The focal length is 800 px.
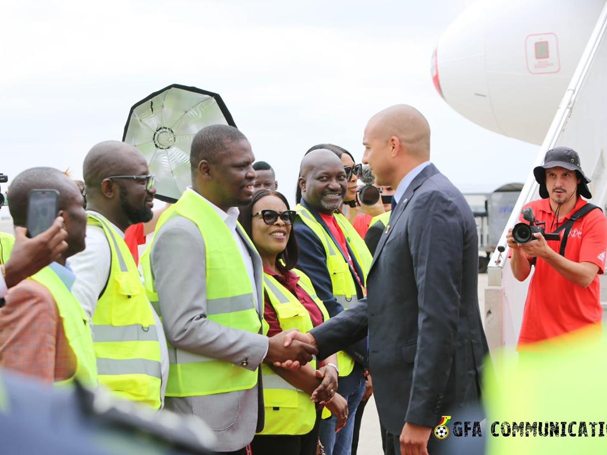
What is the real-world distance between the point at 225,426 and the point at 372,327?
72 centimetres

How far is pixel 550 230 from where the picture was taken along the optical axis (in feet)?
16.8

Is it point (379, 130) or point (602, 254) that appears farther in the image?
point (602, 254)

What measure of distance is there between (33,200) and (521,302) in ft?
14.4

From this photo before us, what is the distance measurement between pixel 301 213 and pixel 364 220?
1.85 metres

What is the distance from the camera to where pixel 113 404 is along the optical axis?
0.76 meters

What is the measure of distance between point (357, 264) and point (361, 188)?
1788 mm

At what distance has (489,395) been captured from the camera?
3.13 metres

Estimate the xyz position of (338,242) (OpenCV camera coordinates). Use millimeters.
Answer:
(212, 93, 4799)

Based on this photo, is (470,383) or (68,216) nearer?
(68,216)

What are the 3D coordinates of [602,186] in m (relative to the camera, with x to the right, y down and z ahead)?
(2.94, -0.41, 7.78)

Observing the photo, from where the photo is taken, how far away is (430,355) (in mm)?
2870

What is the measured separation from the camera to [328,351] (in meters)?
3.74

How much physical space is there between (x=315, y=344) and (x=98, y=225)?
124cm

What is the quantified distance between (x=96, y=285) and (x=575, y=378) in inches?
63.3

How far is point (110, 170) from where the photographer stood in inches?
124

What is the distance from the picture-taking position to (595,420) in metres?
2.36

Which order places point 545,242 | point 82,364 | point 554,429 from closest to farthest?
point 82,364, point 554,429, point 545,242

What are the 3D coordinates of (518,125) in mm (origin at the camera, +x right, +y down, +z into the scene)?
(3531, -1680, 13055)

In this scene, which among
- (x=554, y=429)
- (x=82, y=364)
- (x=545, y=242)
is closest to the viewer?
(x=82, y=364)

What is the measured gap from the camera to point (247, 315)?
3368 mm

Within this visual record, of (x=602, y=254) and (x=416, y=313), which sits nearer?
(x=416, y=313)

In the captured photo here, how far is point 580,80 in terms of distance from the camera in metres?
7.58
